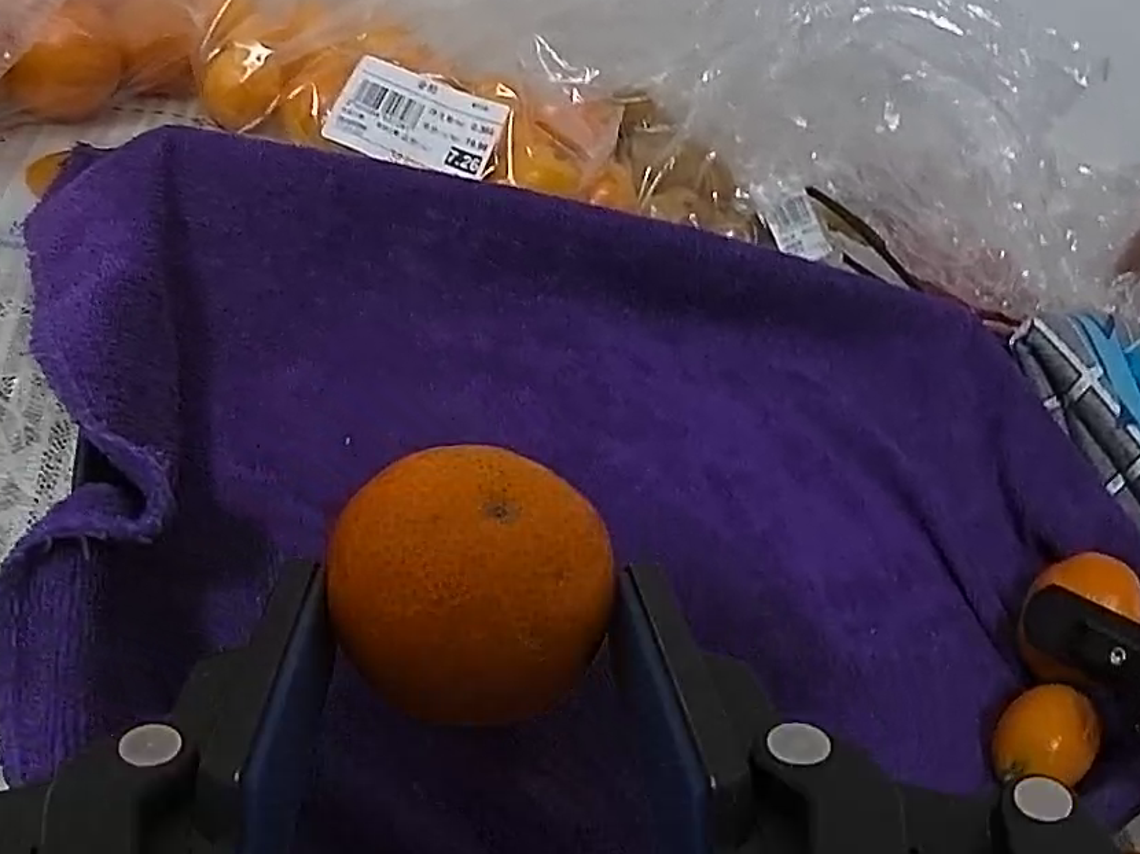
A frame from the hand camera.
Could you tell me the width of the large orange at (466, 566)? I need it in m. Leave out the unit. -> 0.039
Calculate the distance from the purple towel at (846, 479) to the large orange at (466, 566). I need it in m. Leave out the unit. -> 0.188
